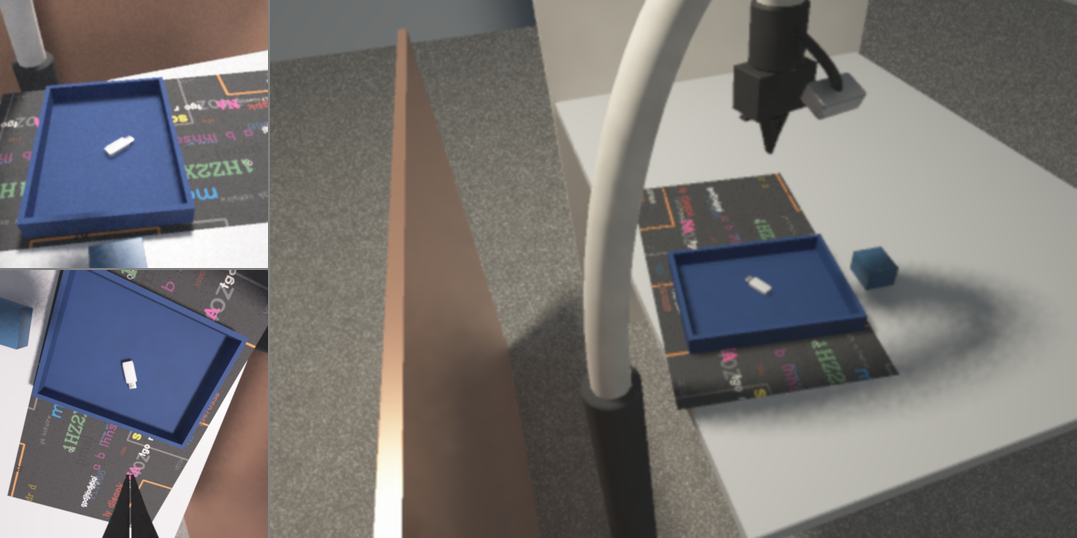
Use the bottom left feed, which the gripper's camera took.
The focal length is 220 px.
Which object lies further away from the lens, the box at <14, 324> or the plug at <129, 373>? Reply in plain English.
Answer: Of the box at <14, 324> and the plug at <129, 373>, the more remote from the camera is the plug.
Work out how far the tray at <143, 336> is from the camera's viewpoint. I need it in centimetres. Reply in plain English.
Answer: In camera coordinates, the tray at <143, 336> has a depth of 36.0 cm.
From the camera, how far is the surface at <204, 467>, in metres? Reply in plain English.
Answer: The estimated depth of the surface at <204, 467> from the camera is 1.135 m.
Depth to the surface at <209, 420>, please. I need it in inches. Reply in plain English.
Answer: The estimated depth of the surface at <209, 420> from the camera is 16.7 in.
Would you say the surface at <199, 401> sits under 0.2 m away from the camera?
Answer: No.
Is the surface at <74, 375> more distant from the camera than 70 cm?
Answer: No.
